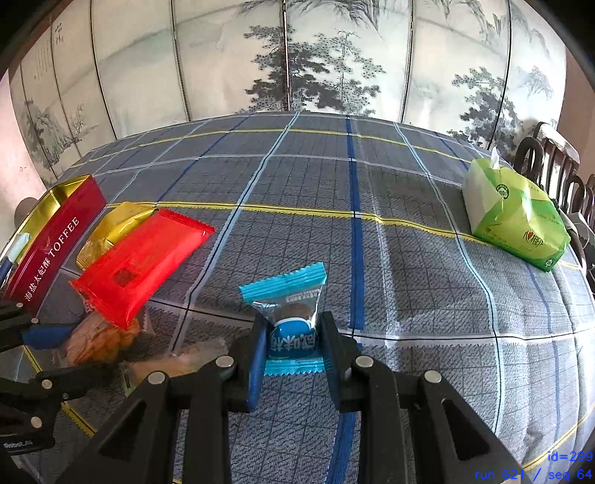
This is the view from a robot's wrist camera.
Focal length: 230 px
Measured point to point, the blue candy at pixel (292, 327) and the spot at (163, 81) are 47.1 in apart.
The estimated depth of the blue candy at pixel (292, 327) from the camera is 4.0 in.
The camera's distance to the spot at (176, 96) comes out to 30.1 in.
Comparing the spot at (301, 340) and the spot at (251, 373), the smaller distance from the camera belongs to the spot at (251, 373).
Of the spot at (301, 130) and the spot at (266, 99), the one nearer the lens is the spot at (301, 130).
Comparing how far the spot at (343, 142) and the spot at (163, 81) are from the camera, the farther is the spot at (163, 81).
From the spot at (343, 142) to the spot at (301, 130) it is 3.2 in.
